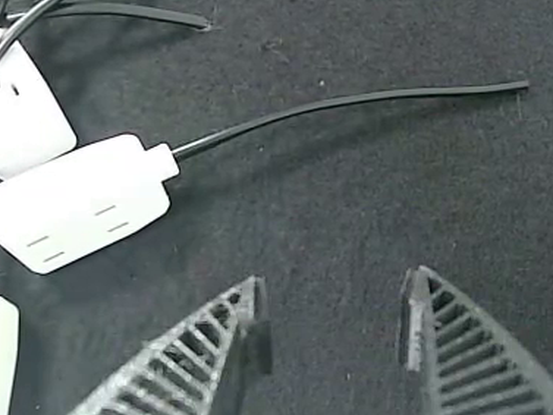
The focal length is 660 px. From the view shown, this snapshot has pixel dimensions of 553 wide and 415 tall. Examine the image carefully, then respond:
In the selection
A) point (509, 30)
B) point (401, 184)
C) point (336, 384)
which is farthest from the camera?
point (509, 30)

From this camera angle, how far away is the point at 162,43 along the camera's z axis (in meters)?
0.258

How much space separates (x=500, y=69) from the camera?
0.800 ft

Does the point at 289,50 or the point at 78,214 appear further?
the point at 289,50

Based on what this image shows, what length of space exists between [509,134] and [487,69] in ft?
0.092

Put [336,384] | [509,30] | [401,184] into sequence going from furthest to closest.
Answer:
[509,30] > [401,184] > [336,384]

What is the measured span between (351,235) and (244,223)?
36 millimetres

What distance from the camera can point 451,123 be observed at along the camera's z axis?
0.775 ft

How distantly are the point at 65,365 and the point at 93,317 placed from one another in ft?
0.054

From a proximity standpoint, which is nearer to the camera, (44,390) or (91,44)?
(44,390)

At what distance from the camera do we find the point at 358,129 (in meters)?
0.237

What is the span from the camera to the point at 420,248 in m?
0.218

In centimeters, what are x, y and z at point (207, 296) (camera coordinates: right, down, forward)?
(-2.2, 2.9, 21.6)

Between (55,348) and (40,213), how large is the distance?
4.4 centimetres

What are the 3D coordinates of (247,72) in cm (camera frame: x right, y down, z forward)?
(-1.1, -5.0, 25.1)

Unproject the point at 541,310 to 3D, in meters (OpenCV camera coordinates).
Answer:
(0.084, 0.033, 0.207)

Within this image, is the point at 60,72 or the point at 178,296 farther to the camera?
the point at 60,72

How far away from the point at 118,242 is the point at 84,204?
2.7 cm

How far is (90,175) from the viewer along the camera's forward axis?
0.205 meters

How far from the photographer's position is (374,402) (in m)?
0.199

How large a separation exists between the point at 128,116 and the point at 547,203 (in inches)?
5.95

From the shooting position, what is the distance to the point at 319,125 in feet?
0.785

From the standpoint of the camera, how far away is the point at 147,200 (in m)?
0.212
